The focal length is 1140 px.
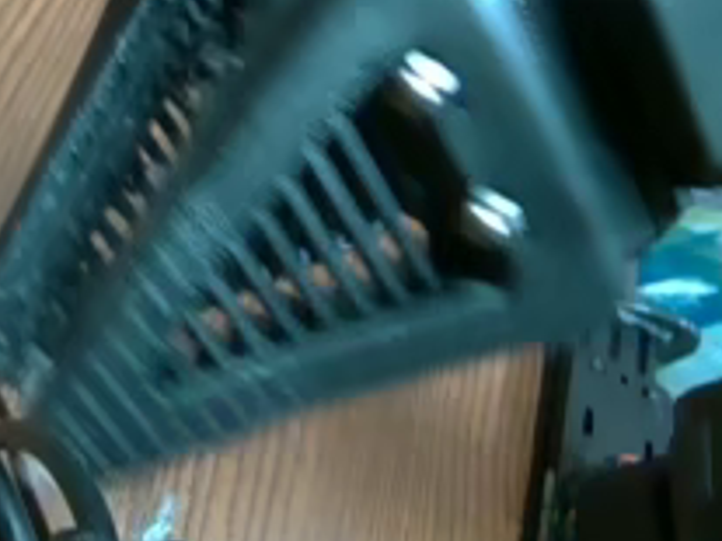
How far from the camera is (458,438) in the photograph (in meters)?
0.614

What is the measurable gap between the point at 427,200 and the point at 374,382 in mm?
25

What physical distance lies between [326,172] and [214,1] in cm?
4.7

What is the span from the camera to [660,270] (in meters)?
1.396

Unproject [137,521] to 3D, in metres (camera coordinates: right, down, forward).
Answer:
(-0.098, 0.109, 0.494)

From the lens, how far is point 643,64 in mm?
145

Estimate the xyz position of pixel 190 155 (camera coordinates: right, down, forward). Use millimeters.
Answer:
(-21, -14, 139)

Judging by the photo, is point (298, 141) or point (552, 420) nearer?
point (298, 141)

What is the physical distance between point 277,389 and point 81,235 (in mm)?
38

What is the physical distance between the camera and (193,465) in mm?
520

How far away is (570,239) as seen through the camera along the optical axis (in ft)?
0.501

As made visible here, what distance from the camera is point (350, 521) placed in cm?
55.8

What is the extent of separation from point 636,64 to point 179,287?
6.2 cm

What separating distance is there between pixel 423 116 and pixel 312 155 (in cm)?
1.4

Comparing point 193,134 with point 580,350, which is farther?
point 580,350

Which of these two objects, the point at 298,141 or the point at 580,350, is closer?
the point at 298,141

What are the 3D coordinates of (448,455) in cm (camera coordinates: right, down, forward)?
(4.1, 9.3, 60.7)

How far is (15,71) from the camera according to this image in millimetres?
540

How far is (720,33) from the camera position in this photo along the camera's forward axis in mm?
144

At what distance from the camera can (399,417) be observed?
597 millimetres

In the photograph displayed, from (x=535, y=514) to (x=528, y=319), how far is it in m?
0.485
